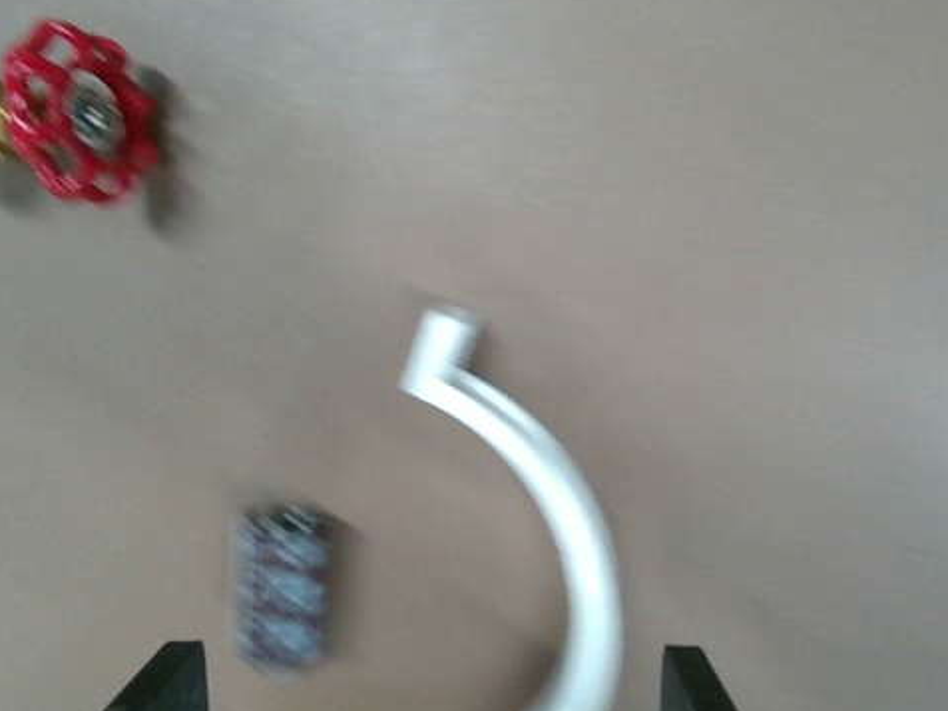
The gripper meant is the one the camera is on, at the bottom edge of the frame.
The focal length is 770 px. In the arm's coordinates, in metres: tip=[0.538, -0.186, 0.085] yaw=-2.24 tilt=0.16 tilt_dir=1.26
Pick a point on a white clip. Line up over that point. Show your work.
White clip: at (576, 568)
Where the gripper would land: (494, 541)
Gap right in the picture ≈ 0.028 m
Gap up in the picture ≈ 0.000 m
Picture right, in the arm's axes = (cos(yaw), sin(yaw)) = (cos(-2.24), sin(-2.24)) = (-0.620, -0.784)
Picture up, in the arm's axes = (-sin(yaw), cos(yaw)) = (0.784, -0.620)
Move = gap right · picture right + gap up · picture up = 0.028 · (-0.620, -0.784) + 0.000 · (0.784, -0.620) = (-0.017, -0.022) m
New position = tip + move = (0.538, -0.186) + (-0.017, -0.022) = (0.521, -0.208) m
Length of the move = √((-0.017)² + (-0.022)²) = 0.028 m
Already lined up (within 0.02 m)? 0.028 ≥ 0.02, so no
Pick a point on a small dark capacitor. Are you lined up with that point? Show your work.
Small dark capacitor: at (287, 588)
Where the gripper would land: (494, 541)
Gap right in the picture ≈ -0.061 m
Gap up in the picture ≈ -0.008 m
Picture right, in the arm's axes = (cos(yaw), sin(yaw)) = (cos(-2.24), sin(-2.24)) = (-0.620, -0.784)
Picture up, in the arm's axes = (-sin(yaw), cos(yaw)) = (0.784, -0.620)
Move = gap right · picture right + gap up · picture up = -0.061 · (-0.620, -0.784) + (-0.008) · (0.784, -0.620) = (0.032, 0.053) m
New position = tip + move = (0.538, -0.186) + (0.032, 0.053) = (0.570, -0.133) m
Length of the move = √(0.032² + 0.053²) = 0.062 m
Lined up (within 0.02 m)? 0.062 ≥ 0.02, so no
